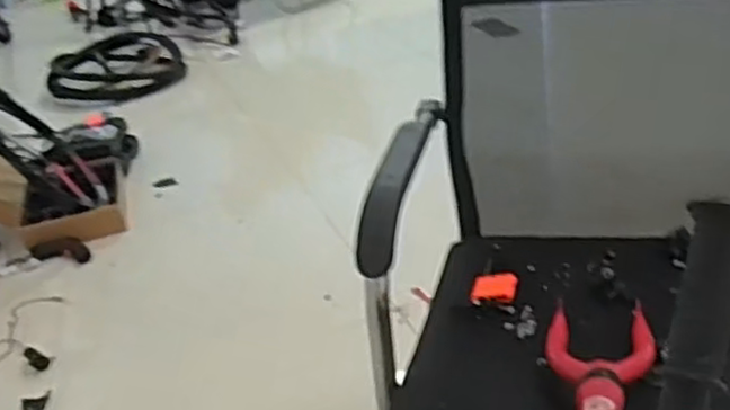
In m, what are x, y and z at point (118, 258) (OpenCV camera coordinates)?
(-0.641, 0.149, 2.320)

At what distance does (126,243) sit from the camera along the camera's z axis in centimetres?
237.2

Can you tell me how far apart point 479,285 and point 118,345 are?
1175mm

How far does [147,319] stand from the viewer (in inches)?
80.65

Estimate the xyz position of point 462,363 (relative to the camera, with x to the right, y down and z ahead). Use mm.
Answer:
(116, 186, 933)

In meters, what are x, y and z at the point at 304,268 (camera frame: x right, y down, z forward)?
(-0.143, 0.165, 2.121)

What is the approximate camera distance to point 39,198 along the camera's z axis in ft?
8.066

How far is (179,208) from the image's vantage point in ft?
8.281

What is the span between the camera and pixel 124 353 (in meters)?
1.938

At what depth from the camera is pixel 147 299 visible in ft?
6.974

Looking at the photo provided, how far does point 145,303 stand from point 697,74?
1.498 meters

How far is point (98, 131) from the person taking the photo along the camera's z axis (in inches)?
108.87

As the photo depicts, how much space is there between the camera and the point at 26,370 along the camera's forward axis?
1.906 meters

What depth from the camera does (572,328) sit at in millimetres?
932

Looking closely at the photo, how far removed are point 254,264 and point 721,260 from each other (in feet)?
6.262

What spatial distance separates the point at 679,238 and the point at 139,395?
47.61 inches
